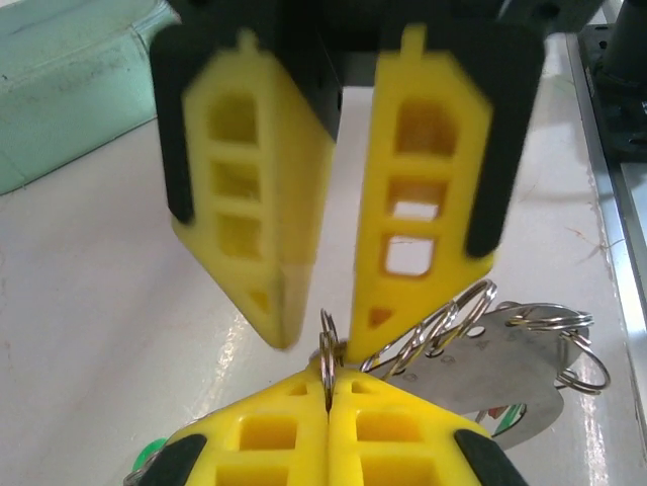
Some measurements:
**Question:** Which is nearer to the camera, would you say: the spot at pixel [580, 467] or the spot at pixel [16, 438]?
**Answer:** The spot at pixel [580, 467]

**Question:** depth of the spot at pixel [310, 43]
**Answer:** Around 9.0 centimeters

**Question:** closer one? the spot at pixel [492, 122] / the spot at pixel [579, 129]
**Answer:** The spot at pixel [492, 122]

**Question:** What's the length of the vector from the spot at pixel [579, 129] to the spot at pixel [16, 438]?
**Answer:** Around 41.5 centimeters

